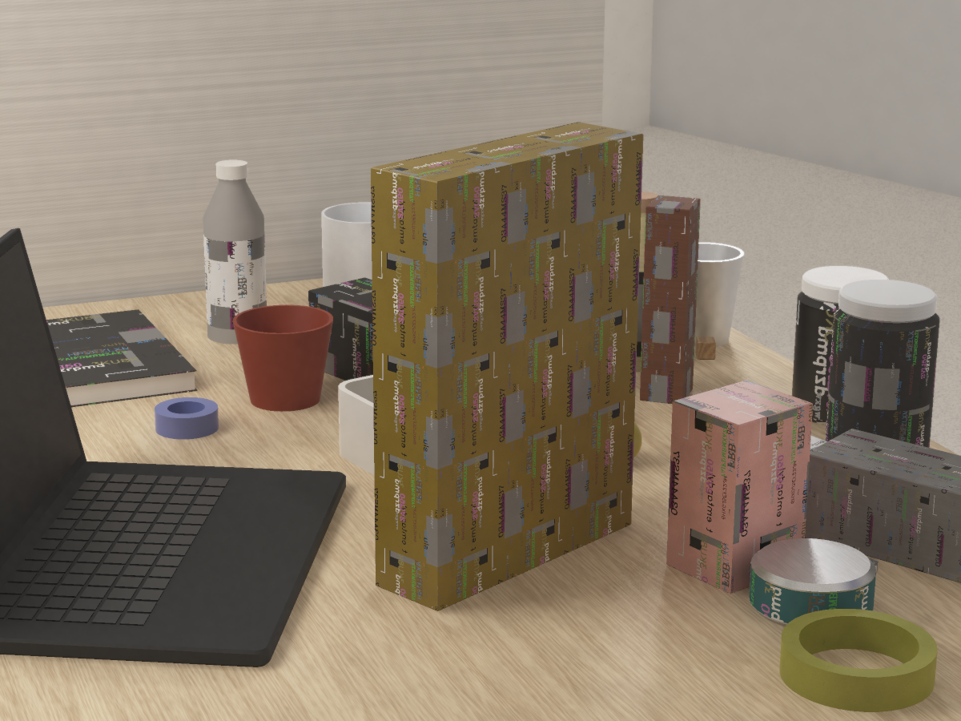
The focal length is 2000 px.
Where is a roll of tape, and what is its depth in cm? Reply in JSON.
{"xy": [852, 681], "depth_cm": 123.4}
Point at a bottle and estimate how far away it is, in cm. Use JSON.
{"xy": [232, 251], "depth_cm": 191.3}
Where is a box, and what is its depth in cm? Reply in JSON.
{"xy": [669, 298], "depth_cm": 175.3}
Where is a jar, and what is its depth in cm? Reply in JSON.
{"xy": [883, 360], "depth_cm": 158.1}
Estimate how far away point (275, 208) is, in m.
2.134
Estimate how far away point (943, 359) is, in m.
4.058
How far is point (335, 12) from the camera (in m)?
2.096
